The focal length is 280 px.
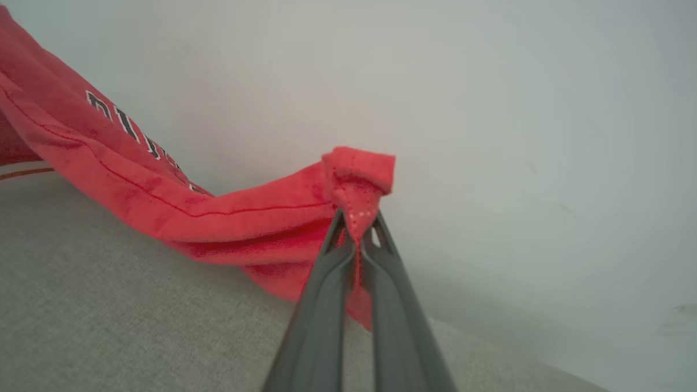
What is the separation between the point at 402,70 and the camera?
0.247 m

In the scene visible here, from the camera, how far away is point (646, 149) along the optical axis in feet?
0.734

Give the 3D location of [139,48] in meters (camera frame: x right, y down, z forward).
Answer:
(-0.234, -0.165, 0.310)

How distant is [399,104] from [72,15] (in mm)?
391

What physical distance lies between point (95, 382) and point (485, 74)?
0.329m

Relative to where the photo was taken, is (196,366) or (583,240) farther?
(583,240)

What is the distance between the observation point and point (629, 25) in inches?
7.31

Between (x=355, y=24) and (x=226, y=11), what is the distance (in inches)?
4.97

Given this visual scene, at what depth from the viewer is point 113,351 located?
156 millimetres

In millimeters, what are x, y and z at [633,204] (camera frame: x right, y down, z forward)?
(270, 8, 252)

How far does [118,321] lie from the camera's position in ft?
0.556

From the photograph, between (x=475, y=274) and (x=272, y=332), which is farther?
(x=475, y=274)

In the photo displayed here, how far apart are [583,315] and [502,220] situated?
188 mm

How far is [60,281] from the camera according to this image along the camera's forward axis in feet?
0.581

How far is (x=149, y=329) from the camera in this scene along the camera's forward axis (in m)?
0.171

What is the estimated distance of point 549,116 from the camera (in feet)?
0.767

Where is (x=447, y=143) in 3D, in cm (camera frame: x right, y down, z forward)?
(9.7, -5.1, 27.3)

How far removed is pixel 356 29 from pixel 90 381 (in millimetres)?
296

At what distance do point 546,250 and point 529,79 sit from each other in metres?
0.192

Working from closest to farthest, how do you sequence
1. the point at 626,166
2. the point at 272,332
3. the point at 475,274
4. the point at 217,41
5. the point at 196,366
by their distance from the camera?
the point at 196,366 → the point at 272,332 → the point at 626,166 → the point at 217,41 → the point at 475,274

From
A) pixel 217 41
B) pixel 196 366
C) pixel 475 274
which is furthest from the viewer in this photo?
pixel 475 274

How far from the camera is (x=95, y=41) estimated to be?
0.321 metres

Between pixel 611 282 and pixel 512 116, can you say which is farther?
pixel 611 282
